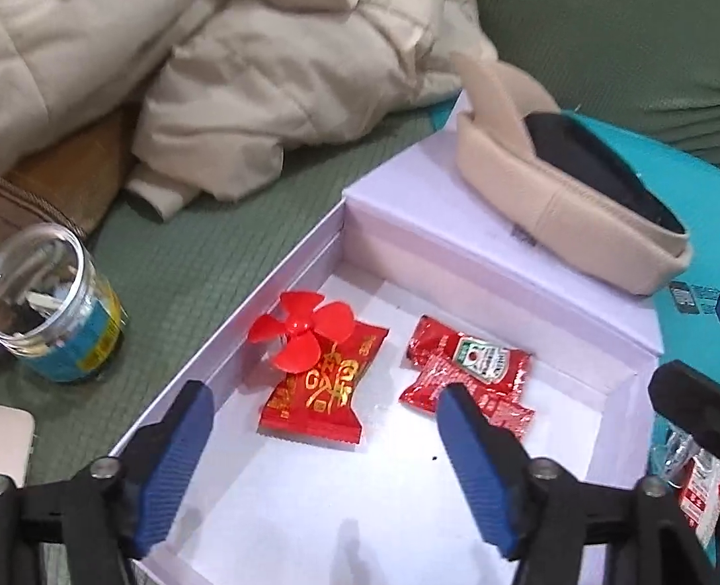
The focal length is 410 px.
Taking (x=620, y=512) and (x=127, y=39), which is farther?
(x=127, y=39)

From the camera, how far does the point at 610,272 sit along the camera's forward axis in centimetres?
22.0

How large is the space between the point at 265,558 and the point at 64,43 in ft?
1.038

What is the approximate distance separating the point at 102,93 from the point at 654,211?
16.76 inches

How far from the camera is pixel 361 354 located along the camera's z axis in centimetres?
22.2

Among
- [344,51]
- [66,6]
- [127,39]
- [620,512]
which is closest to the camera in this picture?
[620,512]

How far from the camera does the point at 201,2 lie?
25.0cm

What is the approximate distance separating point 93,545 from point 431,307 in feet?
0.786

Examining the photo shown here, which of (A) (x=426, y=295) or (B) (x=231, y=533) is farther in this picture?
(A) (x=426, y=295)

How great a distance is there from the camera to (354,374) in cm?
21.3

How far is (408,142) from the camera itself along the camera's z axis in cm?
38.7

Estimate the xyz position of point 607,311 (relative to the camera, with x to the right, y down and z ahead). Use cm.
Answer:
(14.8, 1.2, 21.1)

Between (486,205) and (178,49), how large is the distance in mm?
264

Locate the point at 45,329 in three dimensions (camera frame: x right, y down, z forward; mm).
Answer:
(-156, 21, 159)

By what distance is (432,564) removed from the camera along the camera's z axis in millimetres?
175

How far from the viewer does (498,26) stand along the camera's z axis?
43.6 cm

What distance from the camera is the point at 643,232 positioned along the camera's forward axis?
20.1 centimetres

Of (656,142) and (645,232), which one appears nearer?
(645,232)

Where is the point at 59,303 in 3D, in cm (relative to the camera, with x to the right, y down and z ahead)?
(-17.5, 0.8, 19.1)

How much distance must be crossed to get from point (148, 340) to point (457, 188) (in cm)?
23.6

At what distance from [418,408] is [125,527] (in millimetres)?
186

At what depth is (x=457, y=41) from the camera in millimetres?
393

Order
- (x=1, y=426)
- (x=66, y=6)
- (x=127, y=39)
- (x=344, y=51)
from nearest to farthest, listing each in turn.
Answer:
(x=66, y=6)
(x=1, y=426)
(x=127, y=39)
(x=344, y=51)
